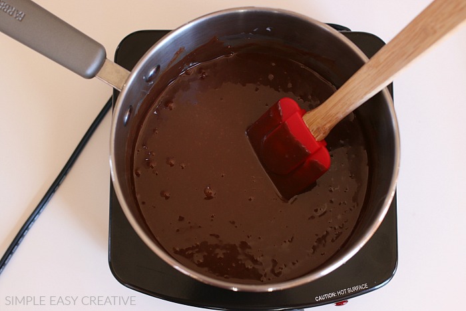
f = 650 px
range to the pot rim ... 42.8 centimetres
range to the point at (196, 80) ... 51.9 centimetres
range to the point at (291, 260) ... 47.9 centimetres
range to the point at (175, 36) ... 46.8 centimetres
range to the point at (156, 172) ... 49.5 centimetres
the pot rim seen at (232, 284) / the point at (291, 260) distance ... 6.7 centimetres
d(the point at (196, 80), the point at (156, 172)) ... 8.2 centimetres
